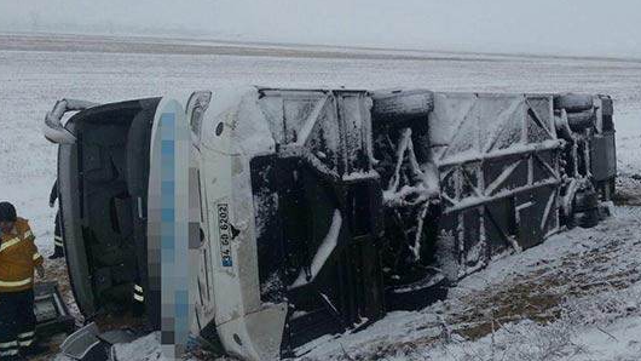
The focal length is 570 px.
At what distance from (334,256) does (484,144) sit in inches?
105

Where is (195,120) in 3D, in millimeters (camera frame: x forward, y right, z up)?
(4201, -893, 430)

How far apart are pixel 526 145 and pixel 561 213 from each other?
141 cm

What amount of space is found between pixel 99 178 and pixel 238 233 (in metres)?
2.60

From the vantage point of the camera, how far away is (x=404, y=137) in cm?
524

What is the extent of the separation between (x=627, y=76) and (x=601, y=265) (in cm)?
3672

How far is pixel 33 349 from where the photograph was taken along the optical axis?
552cm

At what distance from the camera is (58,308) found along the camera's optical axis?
6.11 m

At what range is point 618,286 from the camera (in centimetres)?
522

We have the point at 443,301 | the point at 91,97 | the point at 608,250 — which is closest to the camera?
the point at 443,301

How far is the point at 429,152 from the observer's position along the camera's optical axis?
214 inches

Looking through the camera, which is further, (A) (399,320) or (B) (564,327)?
(A) (399,320)

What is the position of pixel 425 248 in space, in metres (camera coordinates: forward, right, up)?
(5.45, 1.01, -0.66)

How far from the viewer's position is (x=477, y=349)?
12.9 ft

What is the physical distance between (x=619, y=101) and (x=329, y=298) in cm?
2637

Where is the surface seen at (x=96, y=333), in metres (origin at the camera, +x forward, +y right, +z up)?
(5.22, -1.97, -1.35)

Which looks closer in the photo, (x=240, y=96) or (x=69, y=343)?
(x=240, y=96)

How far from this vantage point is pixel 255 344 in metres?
4.00

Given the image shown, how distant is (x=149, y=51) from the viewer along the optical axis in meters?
41.2

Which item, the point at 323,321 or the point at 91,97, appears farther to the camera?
the point at 91,97

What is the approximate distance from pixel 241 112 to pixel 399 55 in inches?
1877

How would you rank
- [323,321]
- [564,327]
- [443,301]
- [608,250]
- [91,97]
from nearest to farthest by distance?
[564,327] < [323,321] < [443,301] < [608,250] < [91,97]

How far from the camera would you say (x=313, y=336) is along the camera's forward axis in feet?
14.4
